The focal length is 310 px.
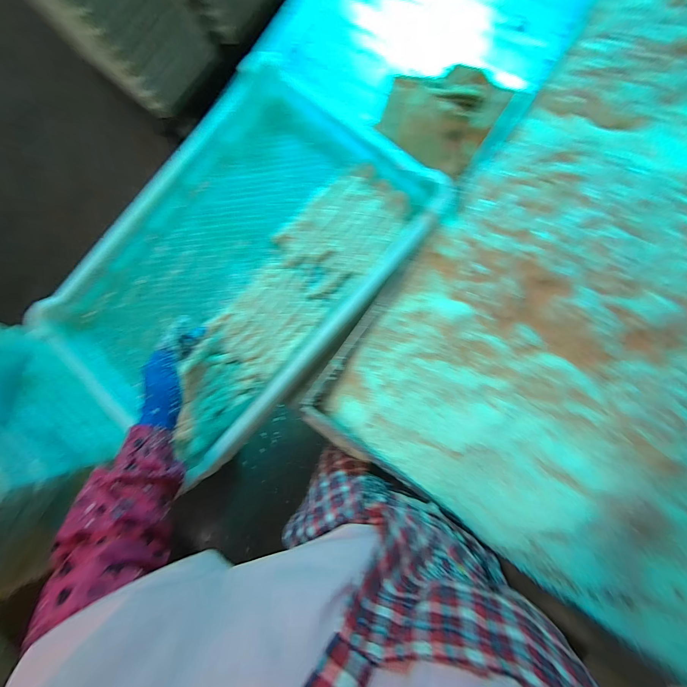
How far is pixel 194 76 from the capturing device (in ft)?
4.571

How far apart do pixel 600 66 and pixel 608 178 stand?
0.602ft

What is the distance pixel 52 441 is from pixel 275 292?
640 millimetres

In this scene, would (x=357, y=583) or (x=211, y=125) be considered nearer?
(x=357, y=583)

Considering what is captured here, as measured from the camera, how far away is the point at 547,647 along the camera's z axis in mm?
204

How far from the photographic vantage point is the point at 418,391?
1.520 ft

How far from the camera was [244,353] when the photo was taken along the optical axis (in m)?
0.486

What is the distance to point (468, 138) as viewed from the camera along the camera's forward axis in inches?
19.65

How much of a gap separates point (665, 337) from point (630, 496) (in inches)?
8.33

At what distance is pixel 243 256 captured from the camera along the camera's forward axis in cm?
51.1

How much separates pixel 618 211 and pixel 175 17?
172.1 cm

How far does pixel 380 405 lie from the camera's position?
0.467 m

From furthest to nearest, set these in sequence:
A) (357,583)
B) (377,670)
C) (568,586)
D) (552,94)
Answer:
(552,94)
(568,586)
(357,583)
(377,670)

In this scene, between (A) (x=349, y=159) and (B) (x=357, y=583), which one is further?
(A) (x=349, y=159)

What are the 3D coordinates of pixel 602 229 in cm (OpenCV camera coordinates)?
(33.1, -14.5, 38.9)

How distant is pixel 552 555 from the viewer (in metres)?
0.392

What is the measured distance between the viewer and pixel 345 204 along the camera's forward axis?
19.04 inches

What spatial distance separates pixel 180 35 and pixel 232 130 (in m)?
1.269

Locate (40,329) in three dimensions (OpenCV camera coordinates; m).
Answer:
(-0.497, -0.023, 0.501)

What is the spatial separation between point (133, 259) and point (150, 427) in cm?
31.2

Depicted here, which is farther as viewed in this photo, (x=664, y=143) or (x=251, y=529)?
(x=251, y=529)

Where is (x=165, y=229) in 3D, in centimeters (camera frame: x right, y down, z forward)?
(-30.6, -19.6, 52.4)

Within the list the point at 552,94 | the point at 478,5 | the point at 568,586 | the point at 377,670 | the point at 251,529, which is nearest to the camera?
the point at 377,670
